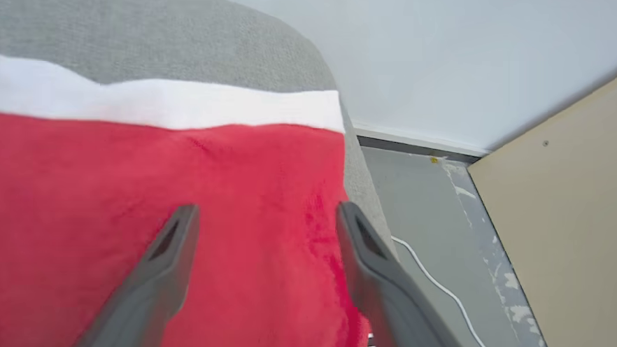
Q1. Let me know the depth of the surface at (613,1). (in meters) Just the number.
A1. 0.639

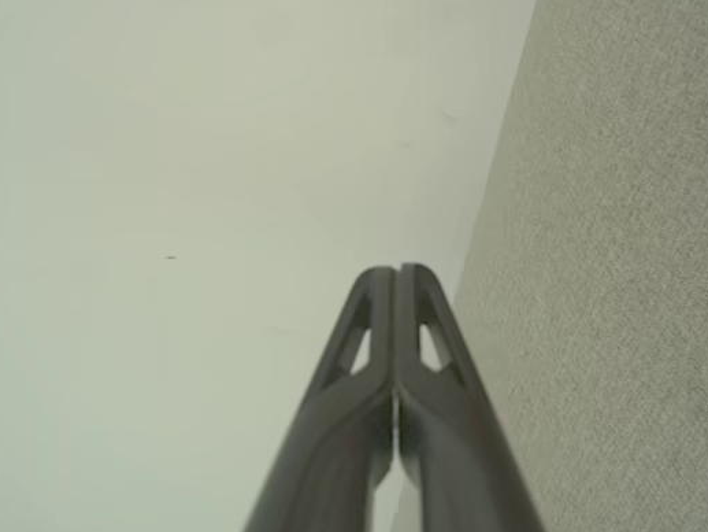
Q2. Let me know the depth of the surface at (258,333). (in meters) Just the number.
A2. 0.711

